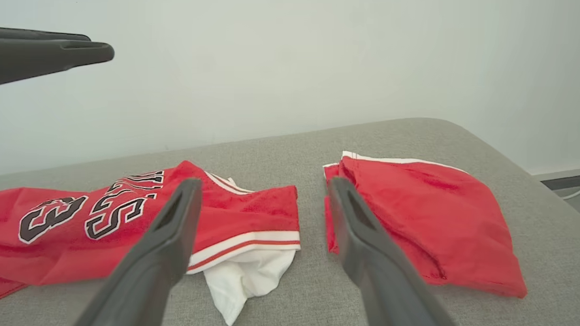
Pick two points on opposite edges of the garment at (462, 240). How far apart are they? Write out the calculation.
Physical size ~ 17.9 cm
Edges: (381, 158), (518, 297)
Apparent size = sqrt((518 - 381)**2 + (297 - 158)**2) = 195 px
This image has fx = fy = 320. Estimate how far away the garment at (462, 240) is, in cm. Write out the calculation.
Depth = focal length * physical size / apparent size = 320 * 17.9 / 195 = 29.4 cm
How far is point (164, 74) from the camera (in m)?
0.617
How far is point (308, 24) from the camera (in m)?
0.590
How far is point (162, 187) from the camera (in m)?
0.337
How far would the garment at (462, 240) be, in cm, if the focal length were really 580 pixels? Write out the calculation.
Depth = focal length * physical size / apparent size = 580 * 17.9 / 195 = 53.2 cm
